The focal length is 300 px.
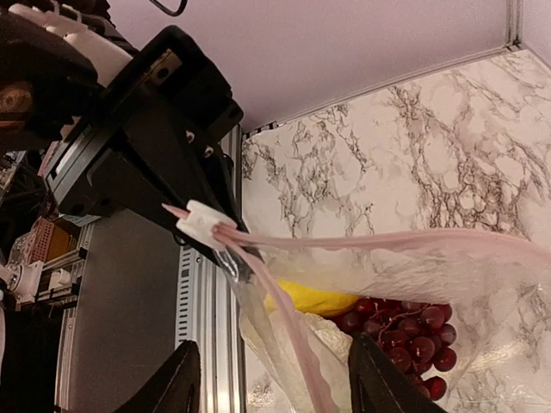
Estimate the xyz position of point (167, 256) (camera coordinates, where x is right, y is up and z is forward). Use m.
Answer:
(-0.203, -0.106, 0.571)

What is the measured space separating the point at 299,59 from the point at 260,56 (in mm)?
80

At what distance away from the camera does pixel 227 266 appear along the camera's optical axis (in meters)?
0.11

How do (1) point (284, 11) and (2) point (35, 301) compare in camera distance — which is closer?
(1) point (284, 11)

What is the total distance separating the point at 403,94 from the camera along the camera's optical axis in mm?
512

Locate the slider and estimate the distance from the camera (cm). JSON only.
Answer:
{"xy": [202, 222], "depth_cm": 10.9}

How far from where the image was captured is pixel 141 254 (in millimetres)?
613

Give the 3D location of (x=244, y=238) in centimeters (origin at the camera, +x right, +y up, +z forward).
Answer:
(-0.9, -1.3, 11.4)

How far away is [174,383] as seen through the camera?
0.07m

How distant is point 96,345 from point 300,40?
2.573 feet

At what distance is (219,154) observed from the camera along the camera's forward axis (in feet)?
0.50

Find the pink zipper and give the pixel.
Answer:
[387, 239]

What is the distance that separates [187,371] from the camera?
79 mm

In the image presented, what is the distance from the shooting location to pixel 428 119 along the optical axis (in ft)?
1.50

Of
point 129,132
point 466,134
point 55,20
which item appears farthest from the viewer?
point 466,134

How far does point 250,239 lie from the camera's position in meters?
0.12

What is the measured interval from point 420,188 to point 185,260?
16.91 inches

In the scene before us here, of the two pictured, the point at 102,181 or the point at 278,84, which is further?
the point at 278,84

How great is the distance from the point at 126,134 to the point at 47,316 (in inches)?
36.50
